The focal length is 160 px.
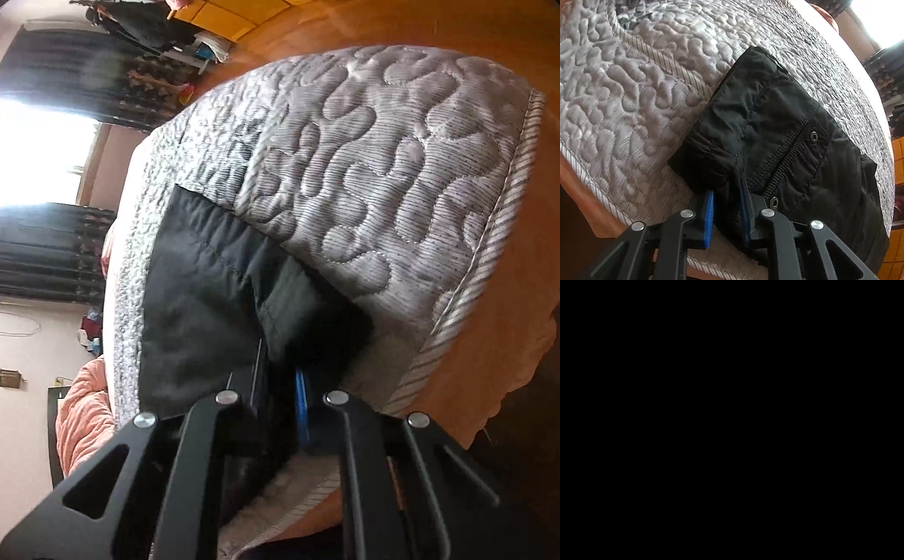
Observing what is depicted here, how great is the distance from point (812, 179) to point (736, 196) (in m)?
0.094

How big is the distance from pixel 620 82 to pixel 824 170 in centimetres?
25.3

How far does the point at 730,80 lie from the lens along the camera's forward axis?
0.476 ft

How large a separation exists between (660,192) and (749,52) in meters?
0.167

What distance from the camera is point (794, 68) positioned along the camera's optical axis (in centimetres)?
26.4

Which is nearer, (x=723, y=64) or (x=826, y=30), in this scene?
(x=723, y=64)

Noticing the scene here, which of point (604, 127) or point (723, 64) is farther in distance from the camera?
point (723, 64)

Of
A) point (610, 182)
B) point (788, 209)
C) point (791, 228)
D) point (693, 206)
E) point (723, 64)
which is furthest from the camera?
point (723, 64)

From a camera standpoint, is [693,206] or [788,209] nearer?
[693,206]

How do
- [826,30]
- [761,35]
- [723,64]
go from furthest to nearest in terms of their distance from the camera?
1. [826,30]
2. [761,35]
3. [723,64]

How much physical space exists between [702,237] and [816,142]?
0.156 metres

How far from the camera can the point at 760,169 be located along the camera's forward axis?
0.459 ft

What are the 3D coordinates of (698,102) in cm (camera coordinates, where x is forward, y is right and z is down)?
(16.7, -3.5, -4.0)

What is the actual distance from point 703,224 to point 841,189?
0.202 meters

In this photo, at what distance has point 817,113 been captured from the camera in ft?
0.573

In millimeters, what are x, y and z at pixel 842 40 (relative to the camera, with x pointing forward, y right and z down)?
(925, 938, -823)

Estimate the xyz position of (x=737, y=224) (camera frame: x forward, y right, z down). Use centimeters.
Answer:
(11.9, 0.5, 6.9)

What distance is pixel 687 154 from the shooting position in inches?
4.61

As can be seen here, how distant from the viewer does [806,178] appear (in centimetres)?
15.4

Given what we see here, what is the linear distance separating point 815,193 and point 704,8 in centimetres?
32.5

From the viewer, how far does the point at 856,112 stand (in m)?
0.389

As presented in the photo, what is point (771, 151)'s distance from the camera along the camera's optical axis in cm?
14.7

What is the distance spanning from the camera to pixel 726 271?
132mm
